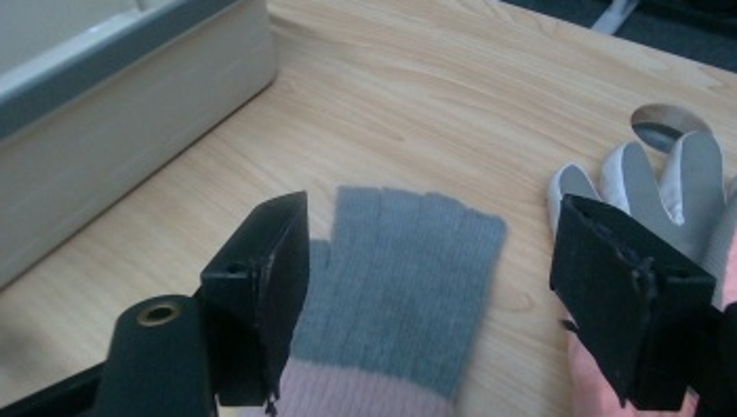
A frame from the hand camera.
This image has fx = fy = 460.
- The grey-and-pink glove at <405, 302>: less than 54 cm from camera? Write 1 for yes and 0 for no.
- 1
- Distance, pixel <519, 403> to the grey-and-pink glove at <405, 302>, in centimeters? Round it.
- That's roughly 7 cm.
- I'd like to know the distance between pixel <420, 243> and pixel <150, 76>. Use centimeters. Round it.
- About 17 cm.
